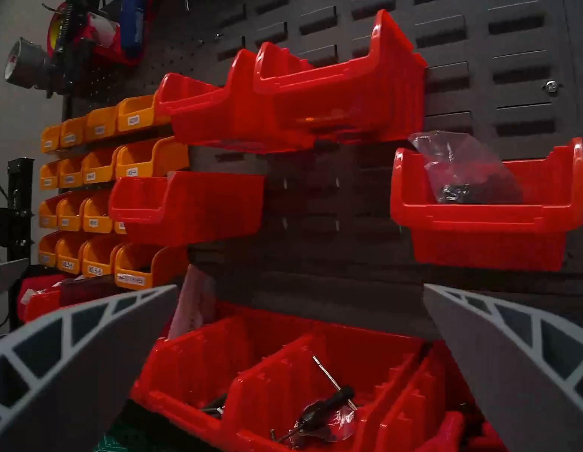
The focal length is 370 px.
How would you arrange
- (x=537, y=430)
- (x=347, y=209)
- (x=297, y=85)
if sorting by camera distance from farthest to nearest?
(x=347, y=209), (x=297, y=85), (x=537, y=430)

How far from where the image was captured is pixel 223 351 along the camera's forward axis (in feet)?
1.28

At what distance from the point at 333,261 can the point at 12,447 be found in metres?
0.38

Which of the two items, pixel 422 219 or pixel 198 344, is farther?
pixel 198 344

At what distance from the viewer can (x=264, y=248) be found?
1.574 feet

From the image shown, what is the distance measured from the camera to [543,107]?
0.29 meters

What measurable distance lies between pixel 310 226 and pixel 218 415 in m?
0.22

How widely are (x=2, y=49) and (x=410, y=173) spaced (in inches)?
79.75

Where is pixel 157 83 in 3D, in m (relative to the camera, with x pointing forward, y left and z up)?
(0.599, 0.232, 0.243)

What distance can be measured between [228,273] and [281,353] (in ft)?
0.72

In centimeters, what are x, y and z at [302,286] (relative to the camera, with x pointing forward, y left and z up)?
(45.3, -1.3, -7.6)

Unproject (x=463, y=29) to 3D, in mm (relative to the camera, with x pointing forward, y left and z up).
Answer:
(328, -172, 194)

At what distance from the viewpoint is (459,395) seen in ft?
1.03

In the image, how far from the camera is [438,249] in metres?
0.22

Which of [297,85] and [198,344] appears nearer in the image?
[297,85]

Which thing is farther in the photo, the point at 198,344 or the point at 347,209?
the point at 347,209

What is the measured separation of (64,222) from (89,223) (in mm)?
99

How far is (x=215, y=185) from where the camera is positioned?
39.1 cm

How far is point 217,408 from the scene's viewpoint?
32.8 centimetres

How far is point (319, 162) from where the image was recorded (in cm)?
42.9

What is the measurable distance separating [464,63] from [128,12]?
0.44 m

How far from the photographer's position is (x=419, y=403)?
0.24m

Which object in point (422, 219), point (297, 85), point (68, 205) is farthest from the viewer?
point (68, 205)
